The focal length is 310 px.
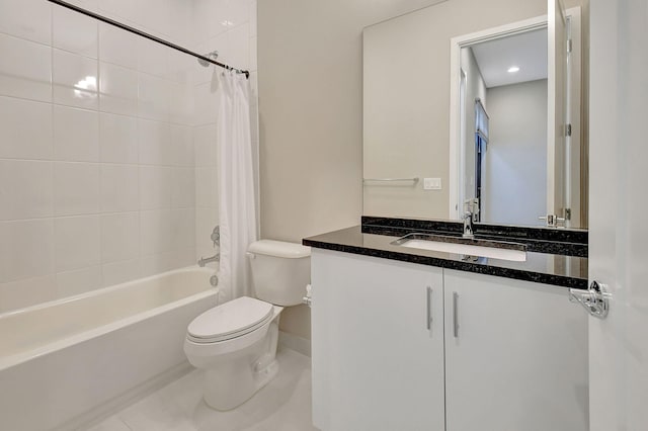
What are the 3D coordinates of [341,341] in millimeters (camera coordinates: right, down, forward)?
(71, 505, 1262)

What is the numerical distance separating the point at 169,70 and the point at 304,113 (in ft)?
4.13

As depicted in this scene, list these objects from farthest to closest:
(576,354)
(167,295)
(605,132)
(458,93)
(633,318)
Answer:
1. (167,295)
2. (458,93)
3. (576,354)
4. (605,132)
5. (633,318)

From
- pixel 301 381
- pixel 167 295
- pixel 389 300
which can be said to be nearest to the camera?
pixel 389 300

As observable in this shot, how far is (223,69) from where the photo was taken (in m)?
2.19

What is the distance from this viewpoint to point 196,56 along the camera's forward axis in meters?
2.01

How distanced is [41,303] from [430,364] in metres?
2.15

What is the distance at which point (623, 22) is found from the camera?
502 millimetres

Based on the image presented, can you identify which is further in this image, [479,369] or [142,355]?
[142,355]

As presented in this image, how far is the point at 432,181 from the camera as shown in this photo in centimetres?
157

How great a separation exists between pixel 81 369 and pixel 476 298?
1719mm

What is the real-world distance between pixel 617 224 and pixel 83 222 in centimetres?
251

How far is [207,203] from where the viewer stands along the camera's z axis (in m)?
2.62

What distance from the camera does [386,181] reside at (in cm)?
171

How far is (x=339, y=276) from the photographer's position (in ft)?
4.13

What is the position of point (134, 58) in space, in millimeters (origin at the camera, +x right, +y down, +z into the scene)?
(-1344, -1115, 2229)

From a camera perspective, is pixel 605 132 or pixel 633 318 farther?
pixel 605 132

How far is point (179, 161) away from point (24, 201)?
1.01 meters

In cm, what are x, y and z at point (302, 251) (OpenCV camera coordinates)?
(-13, 21, 188)

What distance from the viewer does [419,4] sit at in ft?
5.23

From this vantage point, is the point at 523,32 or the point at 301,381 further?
the point at 301,381

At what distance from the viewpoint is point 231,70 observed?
82.0 inches

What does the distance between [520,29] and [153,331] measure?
2291 millimetres
